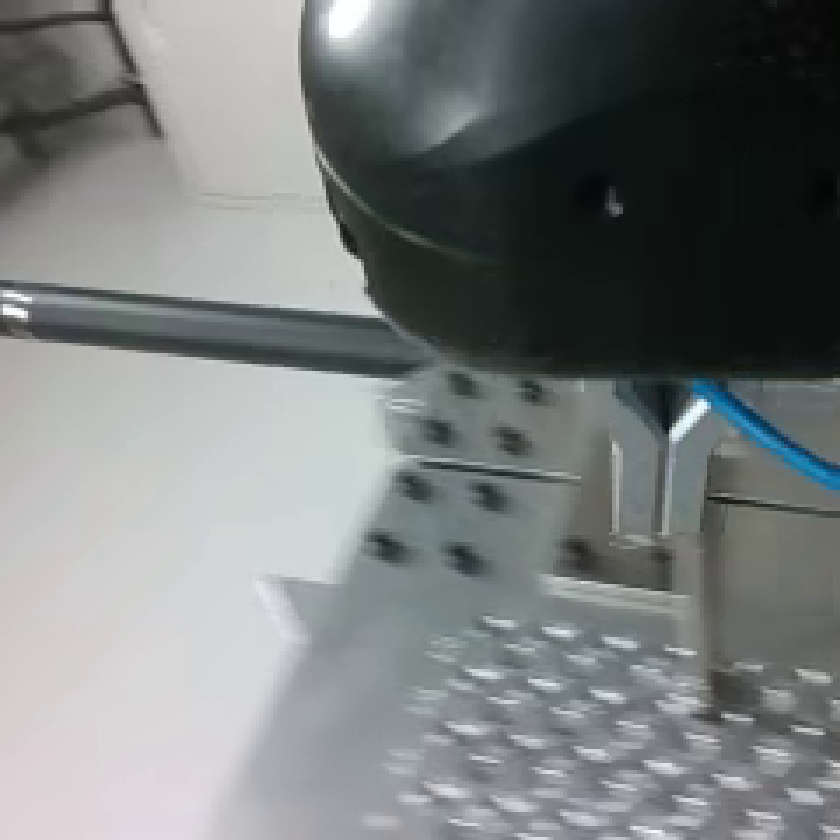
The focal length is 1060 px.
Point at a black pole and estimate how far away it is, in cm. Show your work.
Position in the image: (12, 309)
Edges: (122, 349), (128, 294)
Apparent span = √((128 - 122)² + (349 - 294)²) = 55 px
Real span ≈ 2.9 cm
Depth = focal length × real span / apparent span = 1060 × 2.9 / 55 = 55.9 cm
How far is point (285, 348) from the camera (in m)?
0.527
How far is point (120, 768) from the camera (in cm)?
111.7
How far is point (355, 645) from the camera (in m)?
0.353
